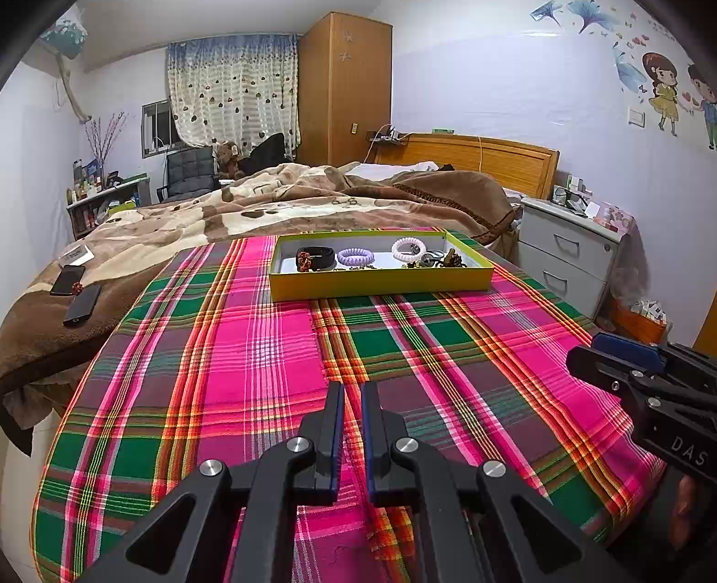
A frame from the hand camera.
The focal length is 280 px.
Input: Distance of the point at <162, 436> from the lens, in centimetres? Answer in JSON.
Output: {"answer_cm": 14.3}
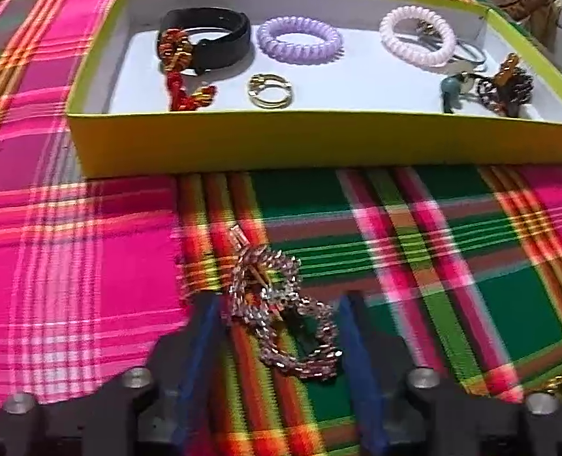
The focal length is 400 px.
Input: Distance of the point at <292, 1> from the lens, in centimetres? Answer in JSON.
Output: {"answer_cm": 24.5}
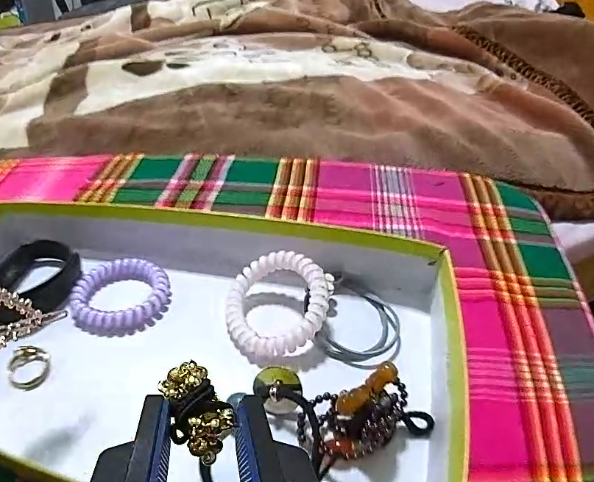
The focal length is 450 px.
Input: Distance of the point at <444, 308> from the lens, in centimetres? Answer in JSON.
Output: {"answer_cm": 20.7}
